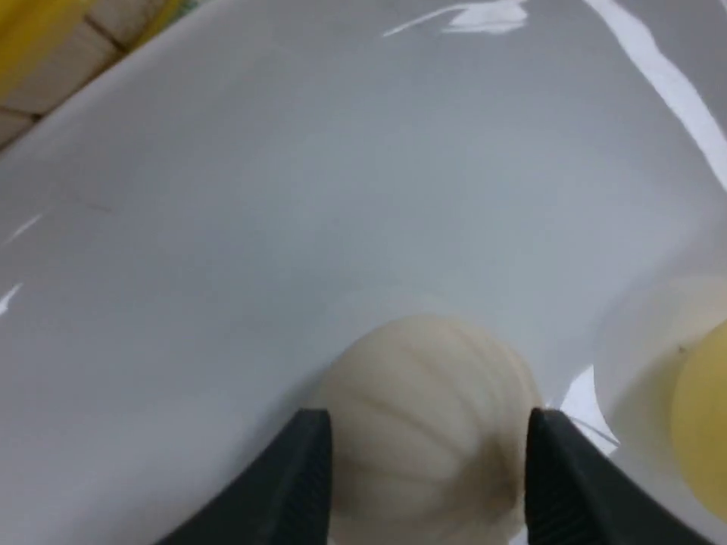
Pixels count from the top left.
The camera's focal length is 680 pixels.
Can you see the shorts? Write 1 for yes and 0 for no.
0
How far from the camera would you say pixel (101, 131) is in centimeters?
12.2 cm
